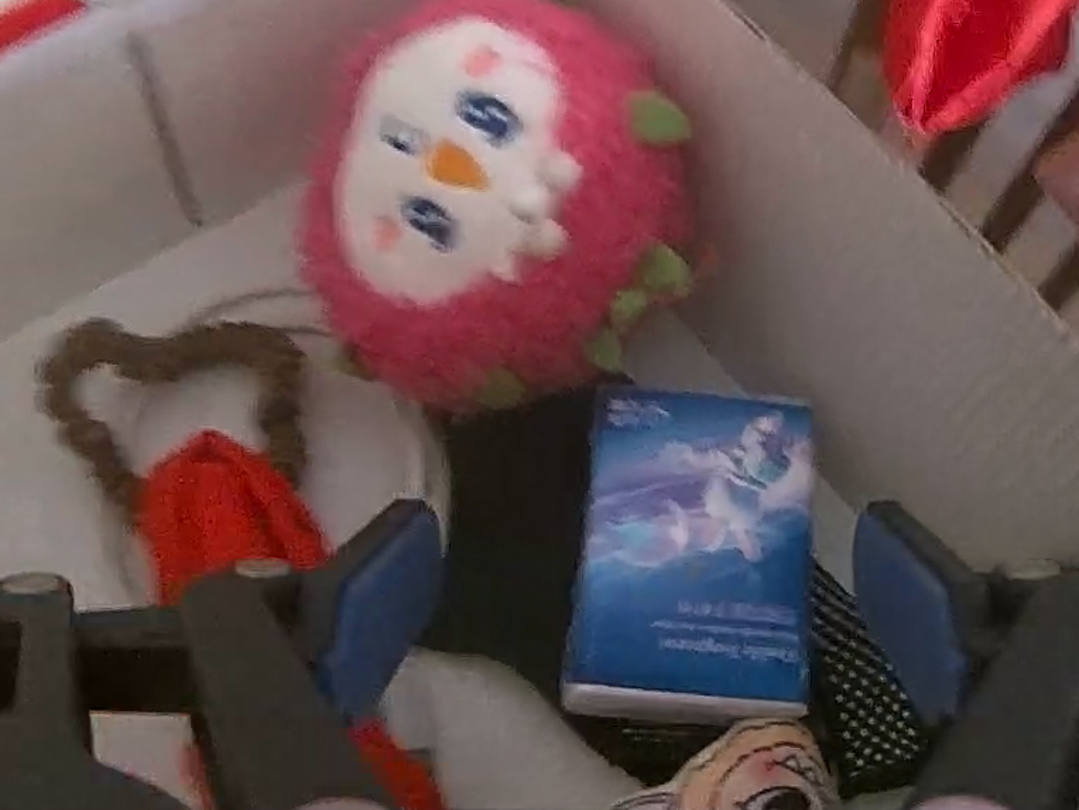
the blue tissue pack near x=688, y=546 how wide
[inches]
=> 2.0
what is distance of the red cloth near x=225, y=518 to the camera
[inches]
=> 8.1
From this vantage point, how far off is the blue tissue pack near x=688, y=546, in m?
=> 0.226
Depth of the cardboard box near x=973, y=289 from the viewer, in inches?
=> 7.8
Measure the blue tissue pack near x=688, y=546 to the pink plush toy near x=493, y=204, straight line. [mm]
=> 85
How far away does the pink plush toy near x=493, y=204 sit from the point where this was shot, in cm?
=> 21.5
